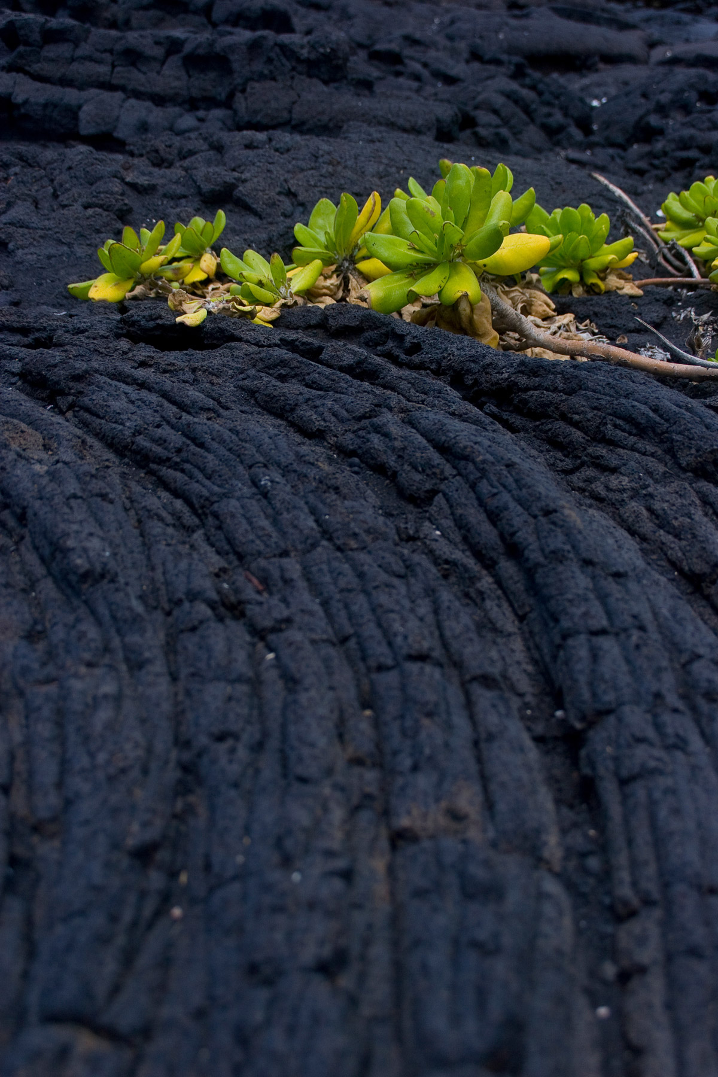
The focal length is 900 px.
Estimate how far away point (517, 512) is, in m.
0.915
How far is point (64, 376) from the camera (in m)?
1.078
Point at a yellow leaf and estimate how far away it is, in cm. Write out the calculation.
Position in the image: (517, 254)
Edge pixels: (481, 268), (549, 239)
Span in the image = √((549 - 481)² + (268 - 239)²) = 74 px
Real span ≈ 9.9 cm
Distance = focal length × real span / span in the image = 900 × 9.9 / 74 = 120.4 cm
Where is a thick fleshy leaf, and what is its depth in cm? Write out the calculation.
Position in the image: (396, 252)
Edge pixels: (365, 240), (431, 264)
Span in the image = √((431 - 365)² + (264 - 240)²) = 70 px
Real span ≈ 9.3 cm
Distance = focal length × real span / span in the image = 900 × 9.3 / 70 = 119.6 cm
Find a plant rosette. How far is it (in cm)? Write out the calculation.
Position in the image: (447, 242)
Edge pixels: (367, 285), (511, 213)
Span in the image = √((511 - 367)² + (285 - 213)²) = 161 px
Real span ≈ 21.4 cm
Distance = focal length × real span / span in the image = 900 × 21.4 / 161 = 119.6 cm
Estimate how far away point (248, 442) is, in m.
0.991
